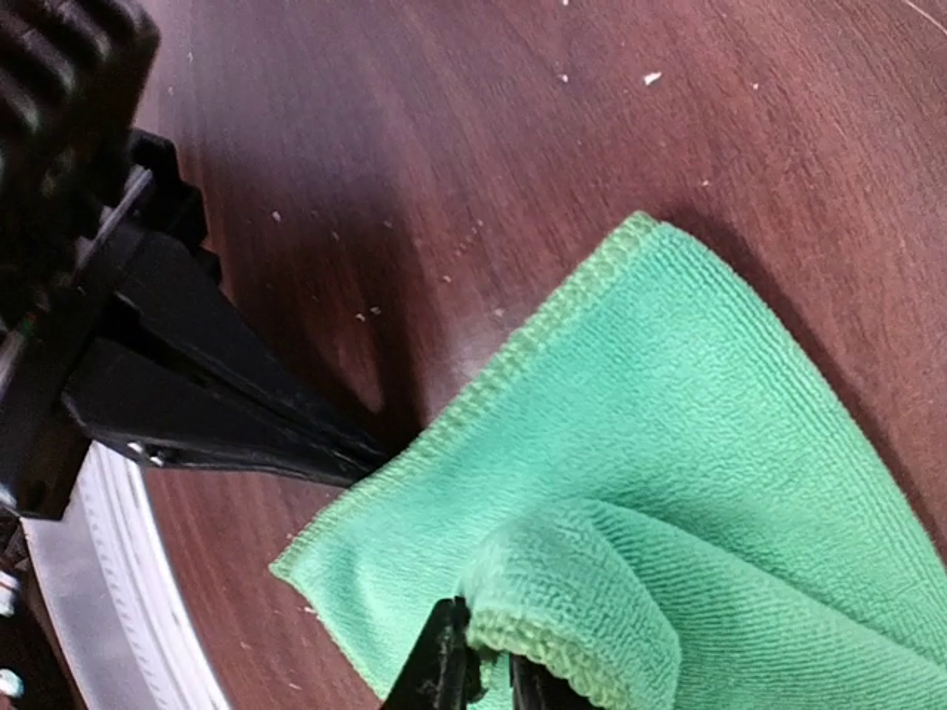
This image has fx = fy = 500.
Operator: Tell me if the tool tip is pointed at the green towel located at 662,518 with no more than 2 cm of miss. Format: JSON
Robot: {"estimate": false}
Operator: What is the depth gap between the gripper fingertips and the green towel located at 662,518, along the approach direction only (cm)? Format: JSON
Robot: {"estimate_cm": 1.0}
